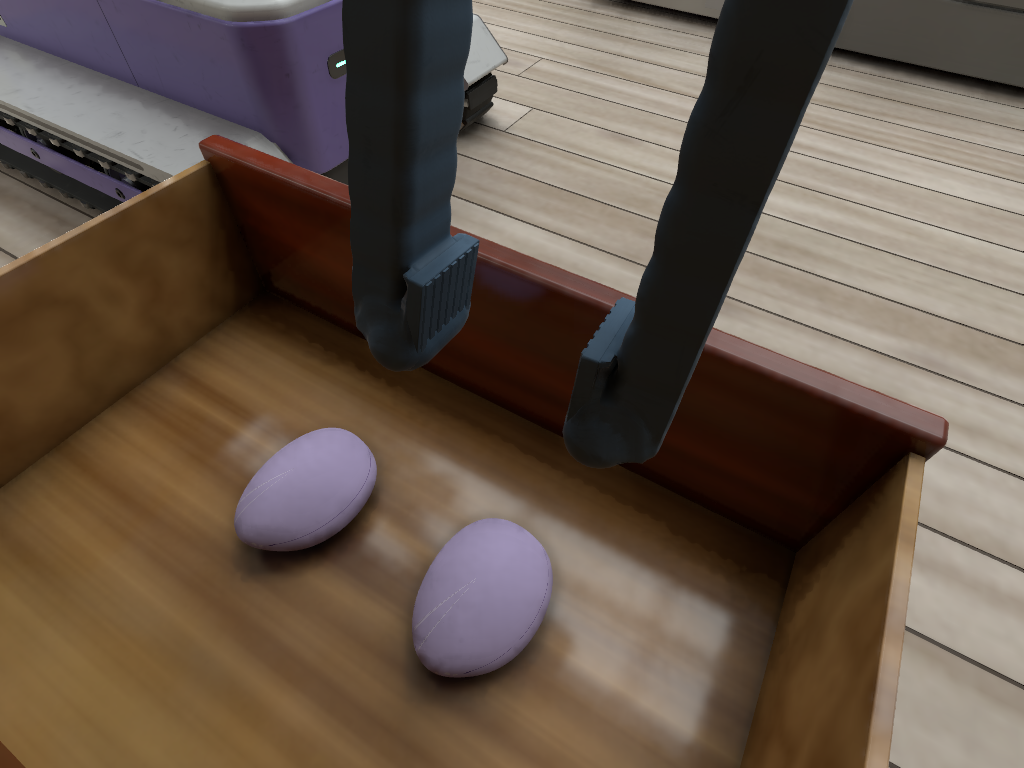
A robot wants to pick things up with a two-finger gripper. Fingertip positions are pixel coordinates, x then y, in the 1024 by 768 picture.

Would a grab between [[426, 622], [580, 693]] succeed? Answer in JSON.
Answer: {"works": false, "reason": "finger_hits_object"}

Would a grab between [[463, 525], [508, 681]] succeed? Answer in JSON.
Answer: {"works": true}

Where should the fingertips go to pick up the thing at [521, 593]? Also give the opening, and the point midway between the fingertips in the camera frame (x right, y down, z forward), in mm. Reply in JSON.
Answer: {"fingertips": [[418, 561], [551, 649]], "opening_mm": 89, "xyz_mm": [-17, 123, 304]}

